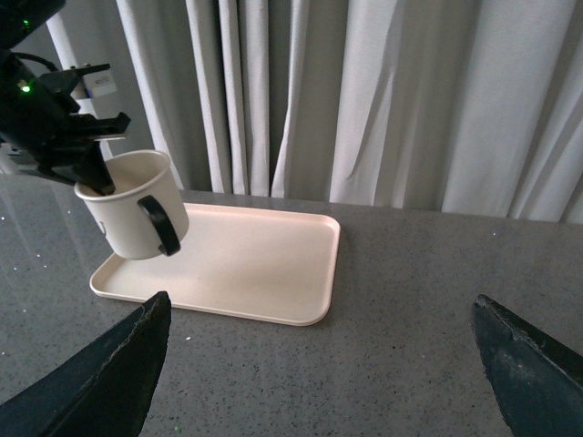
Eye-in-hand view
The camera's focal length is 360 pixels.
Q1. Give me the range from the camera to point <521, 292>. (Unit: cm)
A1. It's 44.8 cm away.

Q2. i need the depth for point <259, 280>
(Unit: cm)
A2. Around 46.9 cm.

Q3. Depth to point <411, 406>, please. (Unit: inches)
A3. Its depth is about 12.9 in.

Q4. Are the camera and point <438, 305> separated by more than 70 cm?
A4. No.

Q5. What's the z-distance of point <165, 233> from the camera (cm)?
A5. Depth: 35.3 cm.

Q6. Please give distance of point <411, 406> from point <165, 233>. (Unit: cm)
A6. Somewhere around 28.1 cm.

